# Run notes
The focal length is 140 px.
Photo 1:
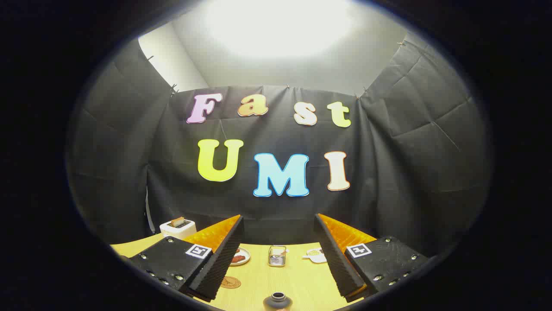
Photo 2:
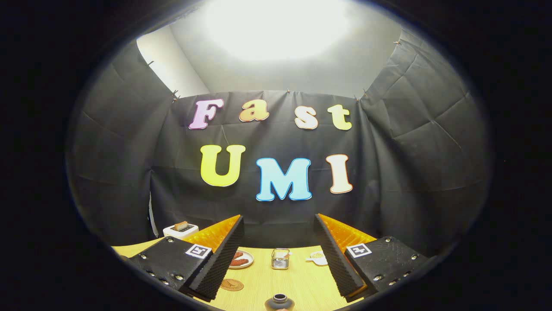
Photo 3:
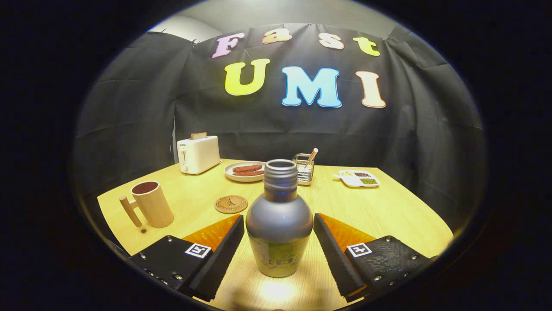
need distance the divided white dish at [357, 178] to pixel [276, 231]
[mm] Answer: 479 mm.
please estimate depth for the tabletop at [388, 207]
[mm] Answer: 286 mm.
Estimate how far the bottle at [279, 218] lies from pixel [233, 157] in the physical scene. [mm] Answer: 853 mm.
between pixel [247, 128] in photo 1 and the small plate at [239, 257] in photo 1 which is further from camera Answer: Pixel [247, 128] in photo 1.
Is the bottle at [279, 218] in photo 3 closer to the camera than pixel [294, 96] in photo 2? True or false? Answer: True.
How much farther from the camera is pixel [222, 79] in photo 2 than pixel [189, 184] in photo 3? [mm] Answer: 1696 mm.
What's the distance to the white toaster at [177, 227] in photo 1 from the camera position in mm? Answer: 455 mm.
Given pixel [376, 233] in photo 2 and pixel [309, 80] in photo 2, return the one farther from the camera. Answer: Pixel [309, 80] in photo 2.
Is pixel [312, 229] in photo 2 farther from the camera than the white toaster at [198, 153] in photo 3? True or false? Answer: True.
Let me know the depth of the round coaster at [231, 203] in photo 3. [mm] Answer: 341 mm.
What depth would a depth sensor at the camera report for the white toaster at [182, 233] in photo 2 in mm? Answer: 452 mm.
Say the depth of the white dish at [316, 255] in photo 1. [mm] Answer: 515 mm.
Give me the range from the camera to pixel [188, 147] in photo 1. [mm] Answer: 876 mm.
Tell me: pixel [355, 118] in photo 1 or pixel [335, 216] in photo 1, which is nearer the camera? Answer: Pixel [335, 216] in photo 1.
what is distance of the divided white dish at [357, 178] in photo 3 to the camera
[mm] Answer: 472 mm.
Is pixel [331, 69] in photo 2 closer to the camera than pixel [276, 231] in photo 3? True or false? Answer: False.
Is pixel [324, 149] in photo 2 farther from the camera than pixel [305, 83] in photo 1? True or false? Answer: False.
